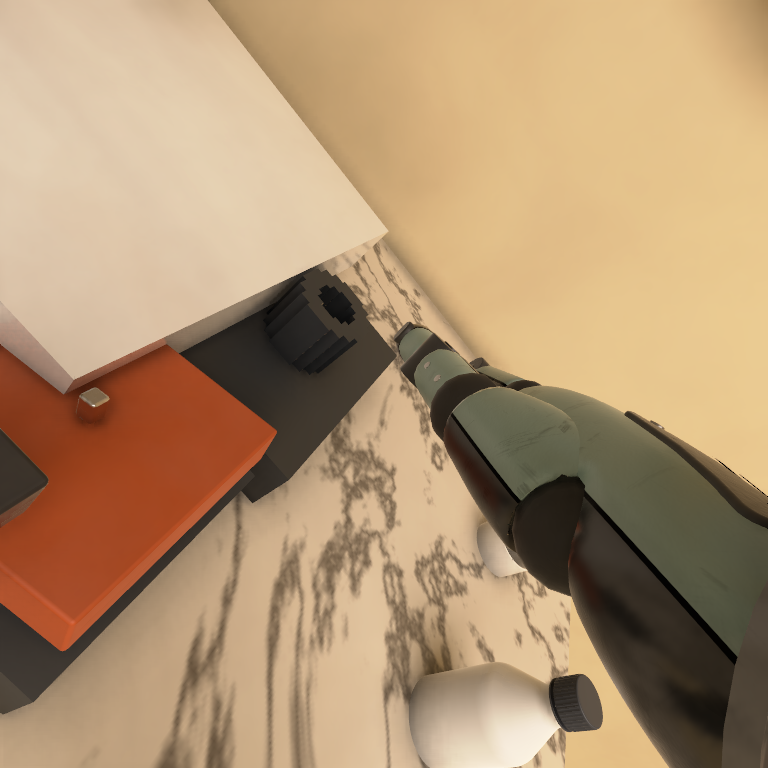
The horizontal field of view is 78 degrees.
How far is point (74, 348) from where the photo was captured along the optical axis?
0.233m

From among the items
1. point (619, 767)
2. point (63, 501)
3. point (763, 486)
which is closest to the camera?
point (63, 501)

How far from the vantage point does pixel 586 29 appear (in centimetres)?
59.6

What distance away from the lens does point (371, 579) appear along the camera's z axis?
425 mm

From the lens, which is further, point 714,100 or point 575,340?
point 575,340

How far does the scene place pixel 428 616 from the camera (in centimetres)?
45.2

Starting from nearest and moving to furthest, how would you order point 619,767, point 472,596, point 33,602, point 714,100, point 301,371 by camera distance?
point 33,602
point 301,371
point 472,596
point 714,100
point 619,767

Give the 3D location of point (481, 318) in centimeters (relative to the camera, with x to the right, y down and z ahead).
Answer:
(16.5, -11.1, 80.7)

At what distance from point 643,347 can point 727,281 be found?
137 mm

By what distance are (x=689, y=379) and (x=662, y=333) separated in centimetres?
8.6

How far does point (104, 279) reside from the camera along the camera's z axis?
0.264m

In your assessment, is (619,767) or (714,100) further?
(619,767)

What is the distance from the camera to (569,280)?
2.397ft

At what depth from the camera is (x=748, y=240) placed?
0.630m

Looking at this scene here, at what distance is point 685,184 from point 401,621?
0.643 metres

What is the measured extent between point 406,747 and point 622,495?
402 mm

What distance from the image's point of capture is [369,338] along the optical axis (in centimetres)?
52.6

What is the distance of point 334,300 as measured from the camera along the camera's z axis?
432 millimetres

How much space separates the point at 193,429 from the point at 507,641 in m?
0.434

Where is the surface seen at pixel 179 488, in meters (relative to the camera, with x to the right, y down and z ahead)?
(-0.099, 0.051, 0.231)

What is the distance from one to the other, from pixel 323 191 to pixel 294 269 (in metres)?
0.156

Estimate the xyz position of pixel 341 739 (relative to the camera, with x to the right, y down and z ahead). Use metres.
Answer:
(-0.030, 0.250, 0.335)

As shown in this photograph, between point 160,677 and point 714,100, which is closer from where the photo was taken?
point 160,677
